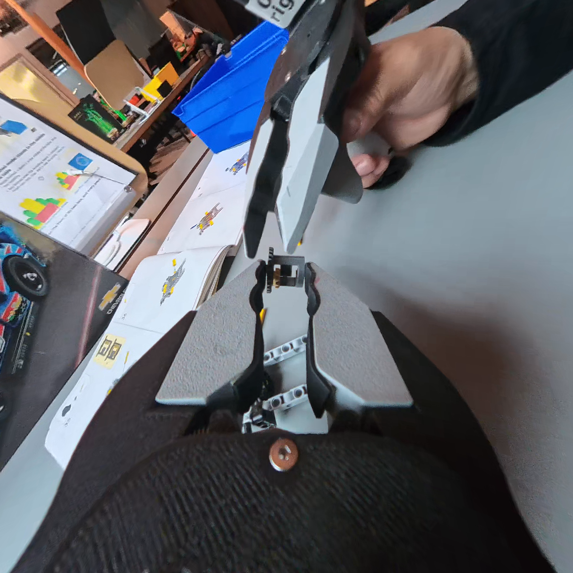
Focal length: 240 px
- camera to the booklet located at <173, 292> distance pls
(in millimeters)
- ~298 millimeters
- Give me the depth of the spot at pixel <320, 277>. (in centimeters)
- ~11.5 centimeters
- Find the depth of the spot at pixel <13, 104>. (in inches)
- ~15.9 inches
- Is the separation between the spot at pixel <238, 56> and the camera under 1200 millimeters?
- yes
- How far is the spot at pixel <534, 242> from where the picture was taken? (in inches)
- ~5.4 inches
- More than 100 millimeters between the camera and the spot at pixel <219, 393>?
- no
